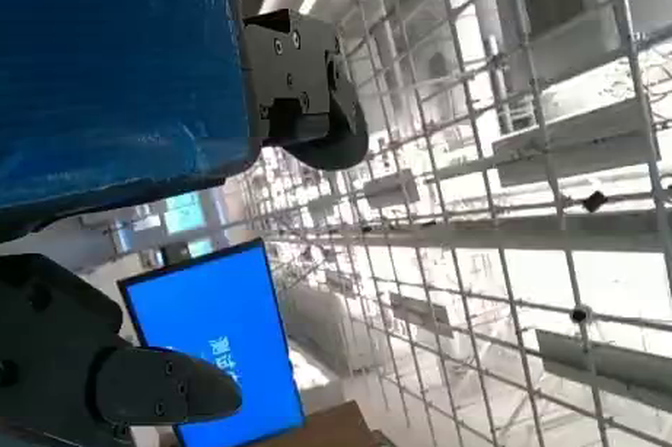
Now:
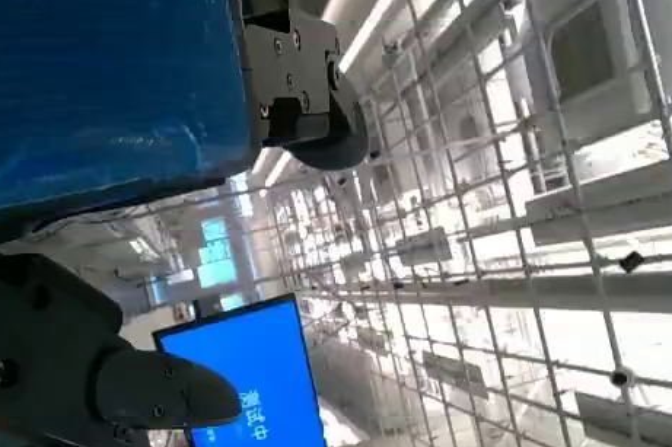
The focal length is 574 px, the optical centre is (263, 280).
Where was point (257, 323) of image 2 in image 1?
[225, 271]
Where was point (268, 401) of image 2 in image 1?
[239, 348]
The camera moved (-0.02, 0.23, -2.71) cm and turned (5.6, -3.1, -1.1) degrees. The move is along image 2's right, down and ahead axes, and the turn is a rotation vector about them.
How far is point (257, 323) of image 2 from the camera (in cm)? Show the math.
Same point in image 1: (225, 271)
Lens distortion: small
Corrected for the turn = (225, 271) rotated by (-5.6, 3.1, 1.1) degrees = (256, 327)
Disparity in y = 327 - 323 = 4 px, too small to triangulate
Depth by eye ~ 154.8 cm
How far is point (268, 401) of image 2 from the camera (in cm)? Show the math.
Same point in image 1: (239, 348)
Lens distortion: small
Corrected for the turn = (239, 348) rotated by (-5.6, 3.1, 1.1) degrees = (268, 405)
Disparity in y = 405 - 401 = 4 px, too small to triangulate
Depth by eye ~ 157.8 cm
